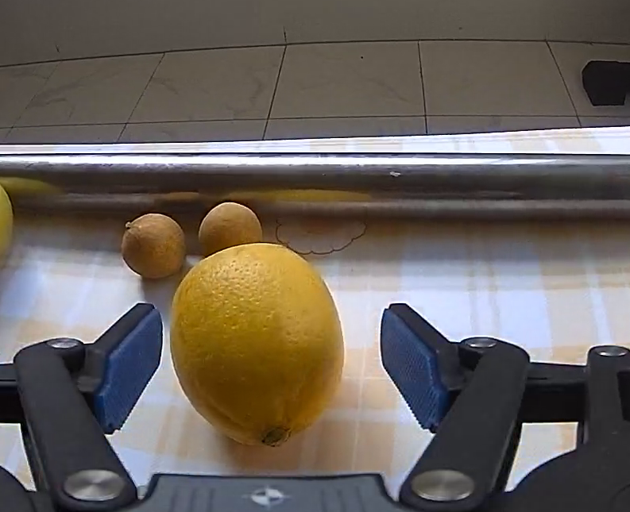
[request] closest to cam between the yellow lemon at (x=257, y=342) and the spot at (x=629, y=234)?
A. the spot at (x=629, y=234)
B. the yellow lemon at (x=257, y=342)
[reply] B
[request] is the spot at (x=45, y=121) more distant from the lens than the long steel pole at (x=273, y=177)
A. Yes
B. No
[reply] A
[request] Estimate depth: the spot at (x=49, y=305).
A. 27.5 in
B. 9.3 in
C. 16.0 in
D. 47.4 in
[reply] B
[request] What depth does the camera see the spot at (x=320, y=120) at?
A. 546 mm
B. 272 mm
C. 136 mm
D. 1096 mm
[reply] D
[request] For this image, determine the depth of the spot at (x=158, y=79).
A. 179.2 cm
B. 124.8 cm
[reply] B
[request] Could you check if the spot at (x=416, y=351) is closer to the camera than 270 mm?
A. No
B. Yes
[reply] B
